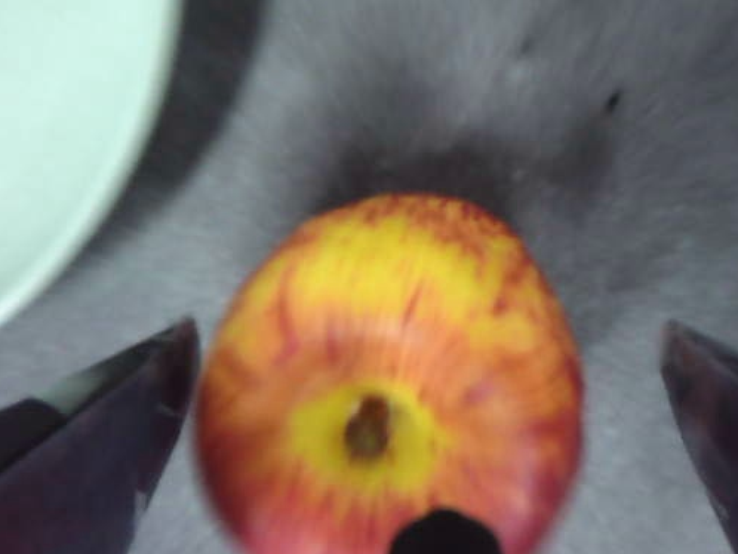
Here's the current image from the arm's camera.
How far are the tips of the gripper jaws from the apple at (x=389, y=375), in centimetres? 3.2 centimetres
